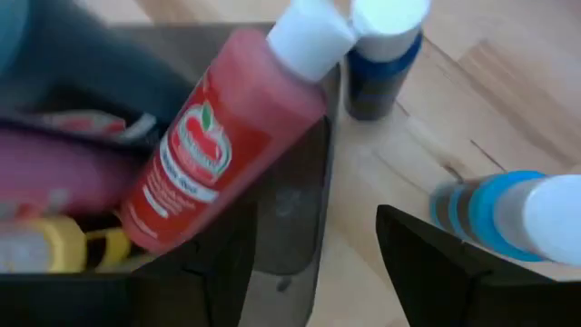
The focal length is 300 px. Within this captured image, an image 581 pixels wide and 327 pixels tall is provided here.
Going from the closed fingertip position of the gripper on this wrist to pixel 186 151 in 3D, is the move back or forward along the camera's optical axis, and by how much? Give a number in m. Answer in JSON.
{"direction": "forward", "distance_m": 0.020}

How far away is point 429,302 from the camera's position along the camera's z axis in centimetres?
7.3

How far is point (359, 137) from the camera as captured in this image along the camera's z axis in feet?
0.653

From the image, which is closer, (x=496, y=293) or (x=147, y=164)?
(x=496, y=293)

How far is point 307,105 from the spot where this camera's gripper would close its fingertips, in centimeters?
4.1

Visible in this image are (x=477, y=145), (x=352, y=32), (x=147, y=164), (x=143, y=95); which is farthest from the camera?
(x=477, y=145)

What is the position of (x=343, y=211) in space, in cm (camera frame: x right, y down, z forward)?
(3.5, 3.1, 19.6)

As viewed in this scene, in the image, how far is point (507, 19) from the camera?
0.187 metres

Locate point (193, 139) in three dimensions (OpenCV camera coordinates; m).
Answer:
(-0.041, -0.011, 0.125)

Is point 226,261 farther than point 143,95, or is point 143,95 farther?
point 143,95

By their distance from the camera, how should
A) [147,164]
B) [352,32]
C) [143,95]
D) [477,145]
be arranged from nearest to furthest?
[352,32] → [143,95] → [147,164] → [477,145]

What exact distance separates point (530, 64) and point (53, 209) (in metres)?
0.286

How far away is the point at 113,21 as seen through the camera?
25.5cm

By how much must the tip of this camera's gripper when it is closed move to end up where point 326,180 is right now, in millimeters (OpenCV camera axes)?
(13, -8, 91)

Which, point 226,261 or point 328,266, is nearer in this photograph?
point 226,261

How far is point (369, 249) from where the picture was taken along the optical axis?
7.48 inches

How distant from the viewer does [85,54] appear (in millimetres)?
106

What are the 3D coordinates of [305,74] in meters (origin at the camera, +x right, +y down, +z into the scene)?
(0.005, -0.033, 0.107)

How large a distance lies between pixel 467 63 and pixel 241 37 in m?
0.157

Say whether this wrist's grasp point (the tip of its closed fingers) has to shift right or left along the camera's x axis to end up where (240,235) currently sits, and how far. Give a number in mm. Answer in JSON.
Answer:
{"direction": "left", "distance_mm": 24}

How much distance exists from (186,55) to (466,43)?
0.202 m

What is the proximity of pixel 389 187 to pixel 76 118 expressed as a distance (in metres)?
0.172

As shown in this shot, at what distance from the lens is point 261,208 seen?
20.7 centimetres

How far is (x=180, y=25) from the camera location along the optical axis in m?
0.239

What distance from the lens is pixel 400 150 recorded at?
0.192 metres

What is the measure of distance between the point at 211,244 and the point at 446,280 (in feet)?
0.181

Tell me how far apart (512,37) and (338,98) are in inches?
4.52
